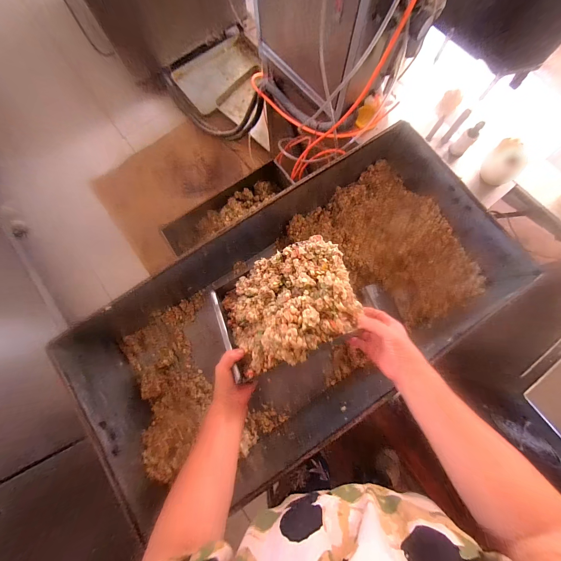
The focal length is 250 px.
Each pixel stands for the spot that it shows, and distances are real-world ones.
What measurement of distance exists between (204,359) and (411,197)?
0.689 metres

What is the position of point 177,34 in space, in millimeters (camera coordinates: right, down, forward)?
(-706, -1690, 1705)

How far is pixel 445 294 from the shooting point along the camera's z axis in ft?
2.054

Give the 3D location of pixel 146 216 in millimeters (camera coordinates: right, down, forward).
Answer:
(-872, -416, 1623)

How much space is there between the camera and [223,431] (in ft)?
1.333

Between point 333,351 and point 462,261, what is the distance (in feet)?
1.274

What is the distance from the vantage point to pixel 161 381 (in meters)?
0.625

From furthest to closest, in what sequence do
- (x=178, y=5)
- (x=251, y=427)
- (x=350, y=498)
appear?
(x=178, y=5) → (x=251, y=427) → (x=350, y=498)

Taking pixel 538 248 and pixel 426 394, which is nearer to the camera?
pixel 426 394

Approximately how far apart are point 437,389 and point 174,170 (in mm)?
1821

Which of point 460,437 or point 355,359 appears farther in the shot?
point 355,359

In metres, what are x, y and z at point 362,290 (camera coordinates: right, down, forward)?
(0.215, 0.025, 0.652)

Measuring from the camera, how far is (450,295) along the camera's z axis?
2.037 feet

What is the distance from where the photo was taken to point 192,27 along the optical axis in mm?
1722

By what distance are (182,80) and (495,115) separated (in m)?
2.093

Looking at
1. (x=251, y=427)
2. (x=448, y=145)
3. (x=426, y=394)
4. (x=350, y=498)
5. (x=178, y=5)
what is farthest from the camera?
(x=178, y=5)

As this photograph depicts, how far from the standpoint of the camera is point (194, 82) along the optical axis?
5.780 ft

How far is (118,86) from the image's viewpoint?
173.8cm

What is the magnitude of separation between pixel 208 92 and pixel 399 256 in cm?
186.2

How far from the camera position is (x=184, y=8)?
1659 mm

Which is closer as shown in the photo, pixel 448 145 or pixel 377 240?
pixel 377 240

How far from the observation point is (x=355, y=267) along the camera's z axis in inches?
25.73

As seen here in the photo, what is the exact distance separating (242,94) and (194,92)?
13.25 inches
